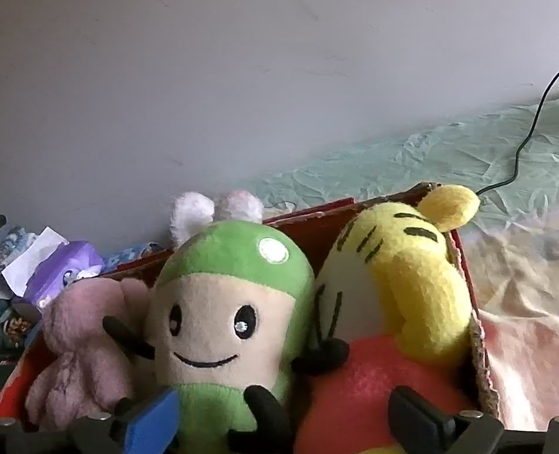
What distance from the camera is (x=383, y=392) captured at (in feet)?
0.49

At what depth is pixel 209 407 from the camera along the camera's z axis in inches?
6.79

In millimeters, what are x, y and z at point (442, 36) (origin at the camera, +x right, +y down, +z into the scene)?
(228, -280, 559)

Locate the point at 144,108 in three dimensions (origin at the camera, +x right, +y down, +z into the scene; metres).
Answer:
(-0.218, -0.198, 0.680)

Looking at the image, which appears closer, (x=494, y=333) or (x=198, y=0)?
(x=494, y=333)

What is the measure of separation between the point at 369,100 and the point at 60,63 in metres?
0.51

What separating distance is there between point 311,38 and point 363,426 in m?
0.57

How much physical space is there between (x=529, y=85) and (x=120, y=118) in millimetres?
652

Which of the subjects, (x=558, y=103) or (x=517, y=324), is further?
(x=558, y=103)

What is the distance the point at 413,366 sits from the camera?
0.502 feet

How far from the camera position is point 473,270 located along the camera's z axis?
35.3 cm

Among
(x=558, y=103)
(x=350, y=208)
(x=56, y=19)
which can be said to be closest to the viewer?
(x=350, y=208)

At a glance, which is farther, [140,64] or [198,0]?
[140,64]

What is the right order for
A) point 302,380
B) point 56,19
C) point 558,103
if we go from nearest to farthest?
point 302,380 → point 558,103 → point 56,19

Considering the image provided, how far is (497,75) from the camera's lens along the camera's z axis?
0.57 metres

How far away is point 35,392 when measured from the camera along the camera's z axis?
23.2 cm

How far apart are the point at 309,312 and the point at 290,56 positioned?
1.651 feet

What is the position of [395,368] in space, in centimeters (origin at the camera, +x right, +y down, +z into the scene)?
(4.4, 5.2, 15.5)

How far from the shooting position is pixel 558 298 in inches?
11.21

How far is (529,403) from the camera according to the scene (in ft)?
0.74

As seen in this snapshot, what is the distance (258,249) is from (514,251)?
0.869 ft

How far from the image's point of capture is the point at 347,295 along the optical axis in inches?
7.53
